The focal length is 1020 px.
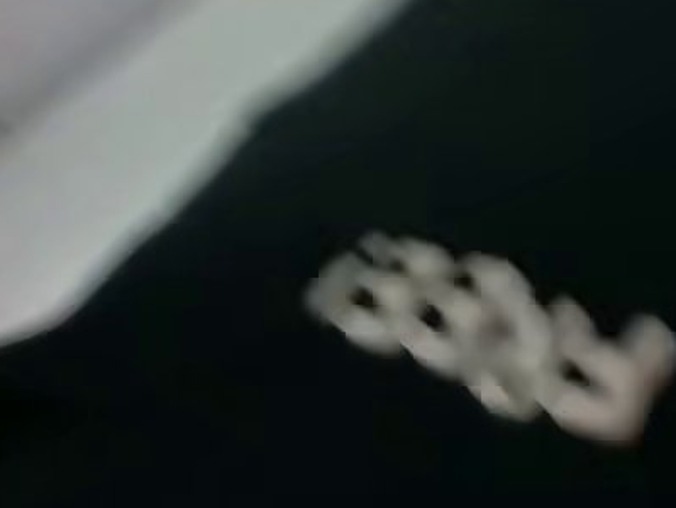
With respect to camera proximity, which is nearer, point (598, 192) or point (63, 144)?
point (598, 192)

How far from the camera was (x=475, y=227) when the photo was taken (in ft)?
1.596

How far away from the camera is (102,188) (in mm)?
738

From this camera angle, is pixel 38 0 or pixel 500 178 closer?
pixel 500 178

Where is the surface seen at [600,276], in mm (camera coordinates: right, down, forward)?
(109, 9, 421)

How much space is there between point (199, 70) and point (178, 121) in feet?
0.275

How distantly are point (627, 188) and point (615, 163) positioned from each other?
2.3 centimetres

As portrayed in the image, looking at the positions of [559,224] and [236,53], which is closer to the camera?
[559,224]

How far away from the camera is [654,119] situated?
491 millimetres

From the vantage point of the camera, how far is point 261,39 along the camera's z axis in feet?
2.721

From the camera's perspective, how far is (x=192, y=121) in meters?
0.762

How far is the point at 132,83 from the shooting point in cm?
88.3

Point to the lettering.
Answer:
(492, 336)

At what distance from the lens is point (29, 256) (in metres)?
0.706

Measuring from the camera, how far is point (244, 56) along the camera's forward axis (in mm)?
818

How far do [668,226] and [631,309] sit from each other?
0.050 m

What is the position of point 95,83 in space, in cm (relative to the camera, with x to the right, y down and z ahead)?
(-20.4, -14.4, 87.9)

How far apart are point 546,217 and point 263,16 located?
18.64 inches
